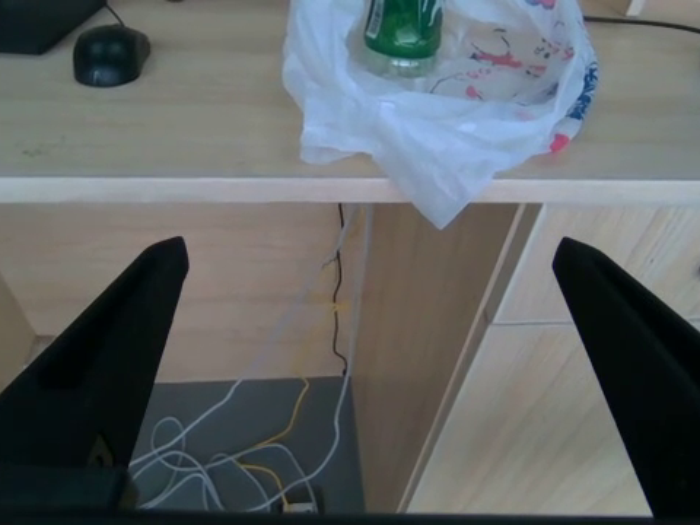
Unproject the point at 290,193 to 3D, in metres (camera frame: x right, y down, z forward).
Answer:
(-0.037, -0.043, 0.308)

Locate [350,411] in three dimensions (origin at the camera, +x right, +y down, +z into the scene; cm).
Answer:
(0.3, 37.9, 120.5)

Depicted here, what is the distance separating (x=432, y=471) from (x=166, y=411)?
0.803m

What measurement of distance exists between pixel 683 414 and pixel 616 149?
33.2 centimetres

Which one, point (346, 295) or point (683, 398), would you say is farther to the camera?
point (346, 295)

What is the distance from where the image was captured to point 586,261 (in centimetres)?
12.2

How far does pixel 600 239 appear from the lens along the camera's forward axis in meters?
0.371

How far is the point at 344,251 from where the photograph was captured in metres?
0.947

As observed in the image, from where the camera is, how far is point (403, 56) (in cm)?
42.4

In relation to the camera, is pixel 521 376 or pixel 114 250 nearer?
pixel 521 376

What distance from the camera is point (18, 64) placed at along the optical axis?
1.340 feet

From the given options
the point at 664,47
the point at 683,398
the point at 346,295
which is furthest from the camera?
the point at 346,295

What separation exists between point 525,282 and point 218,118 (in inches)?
10.78

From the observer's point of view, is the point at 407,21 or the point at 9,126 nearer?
the point at 9,126

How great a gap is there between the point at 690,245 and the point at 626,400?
1.171 feet

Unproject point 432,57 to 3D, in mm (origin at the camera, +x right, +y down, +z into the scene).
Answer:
(74, -183, 435)

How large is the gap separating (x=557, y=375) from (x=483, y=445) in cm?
15.1

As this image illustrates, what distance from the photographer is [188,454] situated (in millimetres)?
1121

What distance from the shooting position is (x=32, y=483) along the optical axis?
0.063 m

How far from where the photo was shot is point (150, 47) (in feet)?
1.458

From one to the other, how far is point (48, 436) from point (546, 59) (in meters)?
0.501

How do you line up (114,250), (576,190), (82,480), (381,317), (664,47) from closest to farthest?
1. (82,480)
2. (576,190)
3. (664,47)
4. (381,317)
5. (114,250)

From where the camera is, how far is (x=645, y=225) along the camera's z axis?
0.365 metres
